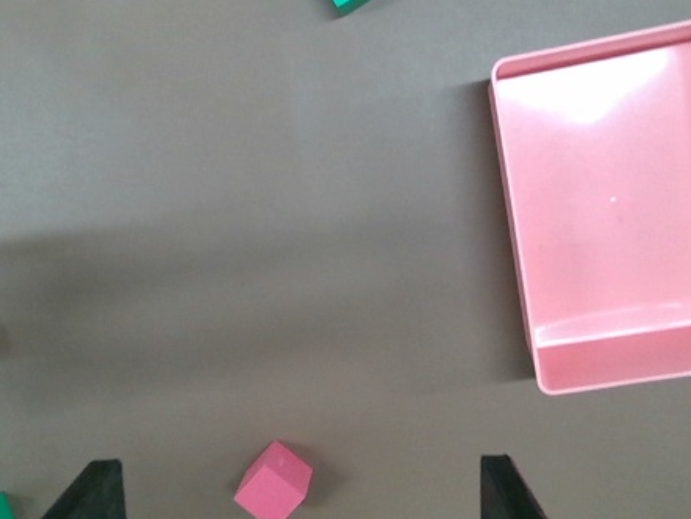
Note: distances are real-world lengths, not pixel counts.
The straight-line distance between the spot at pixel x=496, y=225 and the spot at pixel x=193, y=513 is 52.2 centimetres.
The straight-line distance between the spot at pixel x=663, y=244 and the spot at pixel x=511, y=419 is 25.6 centimetres.
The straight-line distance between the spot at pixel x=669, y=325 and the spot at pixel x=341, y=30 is 47.9 centimetres.
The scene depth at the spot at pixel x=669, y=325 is 66.2 centimetres.
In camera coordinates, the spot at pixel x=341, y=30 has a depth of 63.2 centimetres.
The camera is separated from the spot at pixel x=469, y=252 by 66.8 centimetres.
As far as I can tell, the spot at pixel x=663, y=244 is 64.5 centimetres from the camera.
